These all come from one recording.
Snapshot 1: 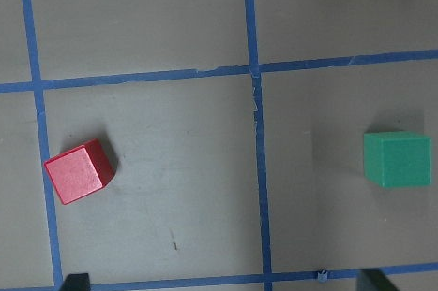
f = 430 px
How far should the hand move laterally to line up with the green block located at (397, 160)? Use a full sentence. The sideways correction needed to align the end effector with the green block located at (397, 160) is 19.3 centimetres to the right.
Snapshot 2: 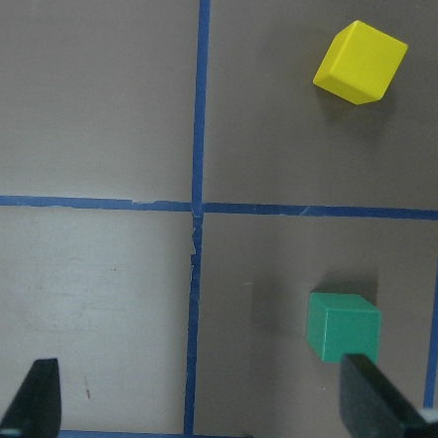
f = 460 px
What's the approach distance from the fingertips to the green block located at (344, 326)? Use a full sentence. Counting only the direction the gripper points, the green block located at (344, 326) is ahead of the jaw tips by 23.7 centimetres.
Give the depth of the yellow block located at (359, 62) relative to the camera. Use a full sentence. From the lens, the yellow block located at (359, 62) is about 38.0 centimetres away.
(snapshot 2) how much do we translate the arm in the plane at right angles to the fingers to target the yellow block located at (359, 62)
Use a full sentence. The gripper is lined up with the yellow block located at (359, 62) once it moves 14.9 centimetres to the right and 14.7 centimetres up.
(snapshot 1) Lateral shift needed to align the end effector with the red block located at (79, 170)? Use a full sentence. Compared with the fingertips, the red block located at (79, 170) sits off to the side by 12.3 centimetres to the left.
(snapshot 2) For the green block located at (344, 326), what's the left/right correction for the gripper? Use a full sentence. The left/right gap between the gripper fingers and the green block located at (344, 326) measures 14.6 centimetres to the right.
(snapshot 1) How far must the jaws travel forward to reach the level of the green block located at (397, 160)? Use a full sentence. Along the tool axis, the green block located at (397, 160) sits beyond the tool tip by 27.0 centimetres.
